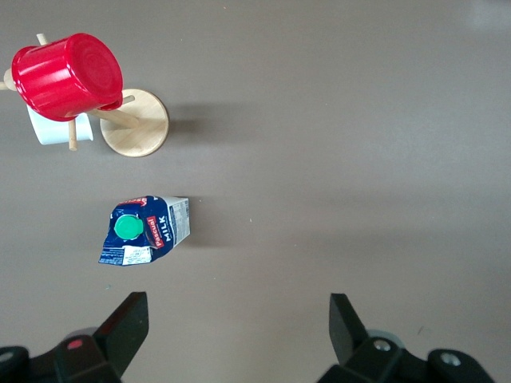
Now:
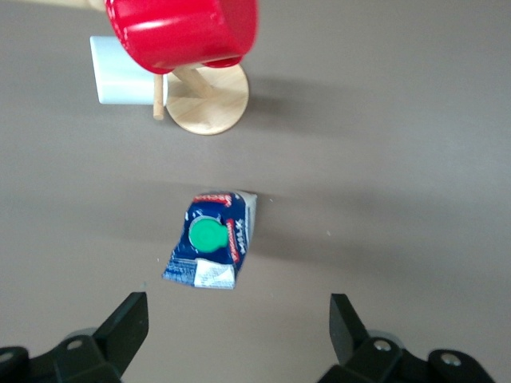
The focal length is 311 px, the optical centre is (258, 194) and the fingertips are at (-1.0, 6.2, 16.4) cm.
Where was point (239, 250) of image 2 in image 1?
[163, 238]
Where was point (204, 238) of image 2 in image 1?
[126, 230]
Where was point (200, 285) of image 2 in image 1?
[127, 263]
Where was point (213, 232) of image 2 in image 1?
[132, 225]
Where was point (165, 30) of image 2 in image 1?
[52, 95]
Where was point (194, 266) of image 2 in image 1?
[122, 252]
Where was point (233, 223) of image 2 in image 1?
[156, 219]
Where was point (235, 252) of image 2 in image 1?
[158, 240]
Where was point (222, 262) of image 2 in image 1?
[141, 245]
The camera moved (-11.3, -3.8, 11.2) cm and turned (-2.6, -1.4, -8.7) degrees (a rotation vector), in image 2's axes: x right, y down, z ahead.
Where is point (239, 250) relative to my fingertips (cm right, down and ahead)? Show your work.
Same point in image 1: (163, 238)
Lens distortion: small
Corrected for the turn = (163, 238) rotated by (2.6, 1.4, 8.7) degrees = (167, 209)
Disparity in x = 167 - 239 = -72 px
Pixels from centre = 167 - 258 = -91 px
Depth = (focal length * move right - pixels from centre * move ahead) / disparity = (311 * (-11.3) - (-91) * 11.2) / (-72) = (-3514.3 - (-1019.2)) / (-72) = -2495.1 / (-72) = 34.7 cm
Right of the camera = (x - centre x) * depth / focal length = (239 - 258) * 34.7 / 311 = -2.1 cm
Down from the camera = (y - centre y) * depth / focal length = (250 - 194) * 34.7 / 311 = 6.2 cm
Offset = (right, down, depth) - fingertips = (-2.1, 6.2, 34.7) - (-1.0, 6.2, 16.4) = (-1.1, 0.0, 18.3) cm
Between the fingers? no
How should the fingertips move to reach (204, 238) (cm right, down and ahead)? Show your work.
Same point in image 1: (126, 230)
Lens distortion: small
Corrected for the turn = (126, 230) rotated by (2.6, 1.4, 8.7) degrees = (132, 196)
Disparity in x = 132 - 204 = -72 px
Pixels from centre = 132 - 258 = -126 px
Depth = (focal length * move right - pixels from centre * move ahead) / disparity = (311 * (-11.3) - (-126) * 11.2) / (-72) = (-3514.3 - (-1411.2)) / (-72) = -2103.1 / (-72) = 29.2 cm
Right of the camera = (x - centre x) * depth / focal length = (204 - 258) * 29.2 / 311 = -5.1 cm
Down from the camera = (y - centre y) * depth / focal length = (238 - 194) * 29.2 / 311 = 4.1 cm
Offset = (right, down, depth) - fingertips = (-5.1, 4.1, 29.2) - (-1.0, 6.2, 16.4) = (-4.1, -2.1, 12.8) cm
Between the fingers? no
